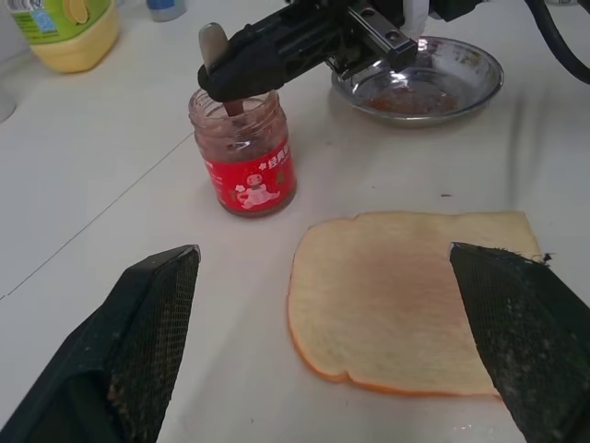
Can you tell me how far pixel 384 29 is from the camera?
0.17 metres

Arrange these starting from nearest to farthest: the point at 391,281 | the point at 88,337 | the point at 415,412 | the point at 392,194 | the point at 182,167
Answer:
the point at 88,337 → the point at 415,412 → the point at 391,281 → the point at 392,194 → the point at 182,167

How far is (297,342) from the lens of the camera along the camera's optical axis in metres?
0.18

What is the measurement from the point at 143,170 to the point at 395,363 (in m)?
0.25

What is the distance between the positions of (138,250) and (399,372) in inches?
7.13

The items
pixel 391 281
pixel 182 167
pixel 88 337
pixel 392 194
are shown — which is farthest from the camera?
pixel 182 167

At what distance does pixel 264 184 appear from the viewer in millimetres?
227

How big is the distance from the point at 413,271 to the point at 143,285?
0.509ft

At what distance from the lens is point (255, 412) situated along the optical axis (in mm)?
169

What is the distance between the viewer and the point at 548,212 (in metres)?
0.22

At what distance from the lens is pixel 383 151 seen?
0.28 m

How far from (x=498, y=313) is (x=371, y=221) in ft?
0.47

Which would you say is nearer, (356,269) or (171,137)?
(356,269)

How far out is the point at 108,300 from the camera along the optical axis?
6.8cm

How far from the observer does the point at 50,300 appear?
22.9cm

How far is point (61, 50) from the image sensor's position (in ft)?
1.40

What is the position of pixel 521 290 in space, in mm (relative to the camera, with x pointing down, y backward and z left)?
(13, -70, -44)

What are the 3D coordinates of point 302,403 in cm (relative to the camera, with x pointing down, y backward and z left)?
(8.3, -16.9, -0.4)

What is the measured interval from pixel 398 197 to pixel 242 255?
11.1cm

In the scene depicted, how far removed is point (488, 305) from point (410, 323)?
0.323 feet

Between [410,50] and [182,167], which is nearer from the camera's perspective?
[410,50]

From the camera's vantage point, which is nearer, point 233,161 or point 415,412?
point 415,412

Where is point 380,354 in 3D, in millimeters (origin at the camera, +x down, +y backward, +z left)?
(60, -169, -40)
